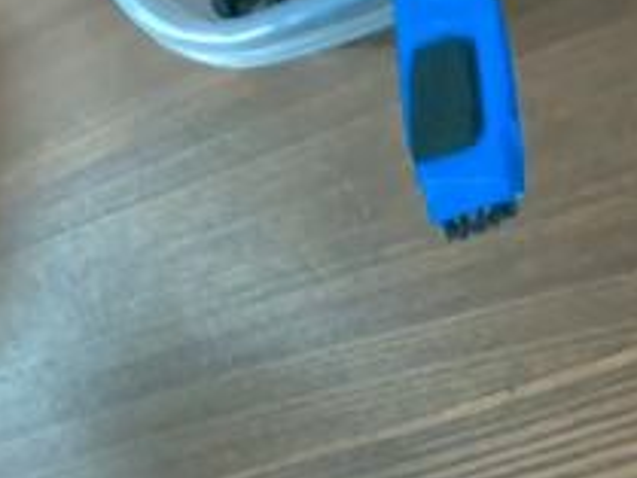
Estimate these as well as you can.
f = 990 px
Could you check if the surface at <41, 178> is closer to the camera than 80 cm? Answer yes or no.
Yes
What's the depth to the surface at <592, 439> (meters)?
0.281 m
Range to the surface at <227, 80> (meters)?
0.334 m
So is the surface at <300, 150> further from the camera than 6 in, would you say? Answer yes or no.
Yes
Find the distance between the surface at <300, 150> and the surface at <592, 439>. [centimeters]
12.9 cm
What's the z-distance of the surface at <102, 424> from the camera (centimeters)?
34.8 cm
